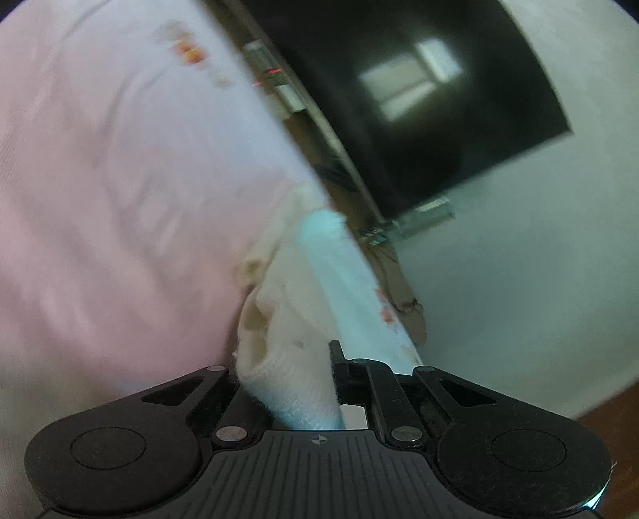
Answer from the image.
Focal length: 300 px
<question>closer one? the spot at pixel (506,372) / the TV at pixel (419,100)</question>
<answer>the TV at pixel (419,100)</answer>
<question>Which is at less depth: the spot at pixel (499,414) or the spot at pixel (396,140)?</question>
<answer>the spot at pixel (499,414)</answer>
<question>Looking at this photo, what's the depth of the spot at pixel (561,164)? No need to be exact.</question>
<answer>82 cm</answer>
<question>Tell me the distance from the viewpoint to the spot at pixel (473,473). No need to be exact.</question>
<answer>5 cm</answer>
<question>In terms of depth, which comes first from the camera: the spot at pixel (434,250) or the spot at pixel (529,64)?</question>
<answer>the spot at pixel (529,64)</answer>
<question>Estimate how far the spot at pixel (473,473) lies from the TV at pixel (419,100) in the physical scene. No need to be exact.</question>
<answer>82 cm</answer>
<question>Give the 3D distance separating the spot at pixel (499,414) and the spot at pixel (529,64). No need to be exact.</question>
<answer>95 cm</answer>
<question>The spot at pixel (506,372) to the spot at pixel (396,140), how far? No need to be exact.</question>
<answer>124 cm</answer>
